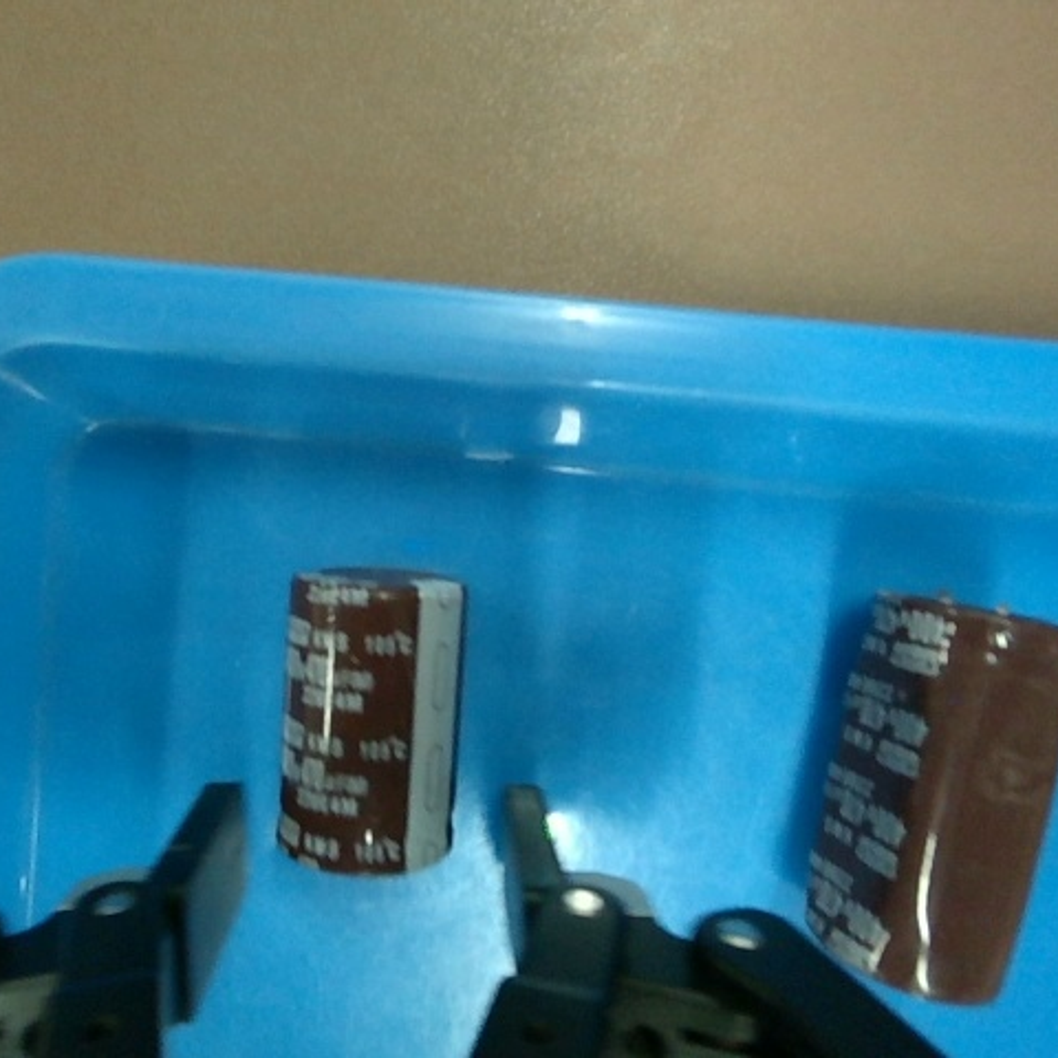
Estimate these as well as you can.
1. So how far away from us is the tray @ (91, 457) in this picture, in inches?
That's 6.1 inches.
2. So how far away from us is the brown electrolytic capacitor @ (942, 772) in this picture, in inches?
That's 5.2 inches.
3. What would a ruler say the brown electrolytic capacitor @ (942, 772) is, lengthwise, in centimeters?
Looks like 6.1 centimeters.
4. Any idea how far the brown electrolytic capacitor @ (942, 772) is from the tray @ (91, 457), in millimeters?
About 152 millimeters apart.
